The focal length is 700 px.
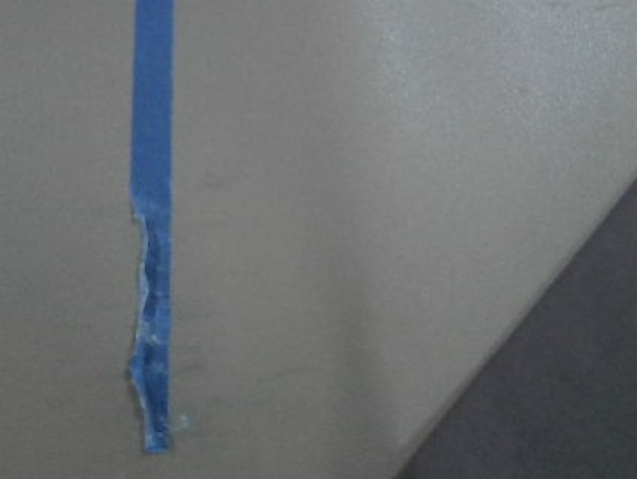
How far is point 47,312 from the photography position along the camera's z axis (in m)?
0.167

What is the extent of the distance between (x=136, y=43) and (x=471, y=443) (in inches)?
5.19

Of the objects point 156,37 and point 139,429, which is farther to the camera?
point 156,37

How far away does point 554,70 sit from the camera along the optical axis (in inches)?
7.54

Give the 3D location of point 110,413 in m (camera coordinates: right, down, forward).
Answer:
(-0.048, 0.040, 0.164)

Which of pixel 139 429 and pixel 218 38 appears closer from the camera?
pixel 139 429

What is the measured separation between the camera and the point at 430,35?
19.1cm

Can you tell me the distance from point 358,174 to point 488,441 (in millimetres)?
73

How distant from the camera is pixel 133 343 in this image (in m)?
0.168

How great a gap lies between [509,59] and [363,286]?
0.075m

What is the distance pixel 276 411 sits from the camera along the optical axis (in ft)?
0.548

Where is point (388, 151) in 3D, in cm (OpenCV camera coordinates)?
(1.8, -2.3, 18.3)

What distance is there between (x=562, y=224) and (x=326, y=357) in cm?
7.1

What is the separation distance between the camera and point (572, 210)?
0.184 meters

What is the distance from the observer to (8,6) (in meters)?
0.183

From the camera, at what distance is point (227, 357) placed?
16.9cm

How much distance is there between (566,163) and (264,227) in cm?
8.2

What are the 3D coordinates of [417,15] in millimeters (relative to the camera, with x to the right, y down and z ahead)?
(27, -61, 192)

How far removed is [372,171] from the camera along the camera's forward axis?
181 mm

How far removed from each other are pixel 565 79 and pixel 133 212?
120mm
